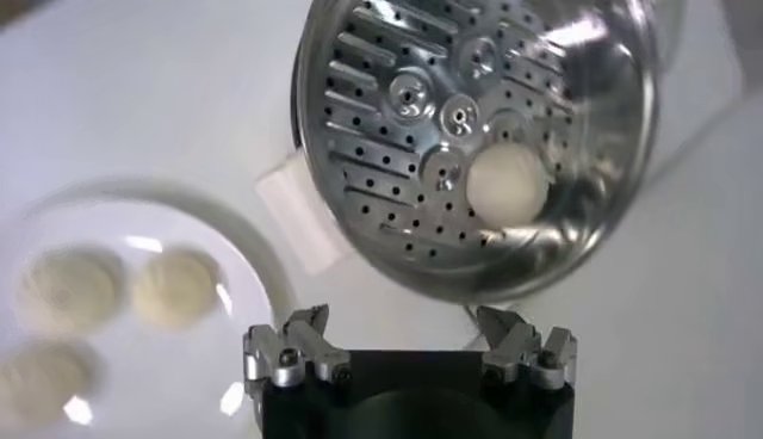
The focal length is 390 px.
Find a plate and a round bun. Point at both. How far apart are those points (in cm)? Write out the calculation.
Plate: at (168, 389), depth ≈ 43.3 cm
Round bun: at (173, 289), depth ≈ 42.6 cm
Difference across the image ≈ 11.4 cm
Depth difference = 43.3 - 42.6 = 0.7 cm
Total distance = sqrt(difference across the image^2 + depth difference^2) = sqrt(11.4^2 + 0.7^2) = 11.4 cm
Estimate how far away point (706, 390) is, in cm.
51.3
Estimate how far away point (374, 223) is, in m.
0.350
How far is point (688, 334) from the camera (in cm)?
49.4
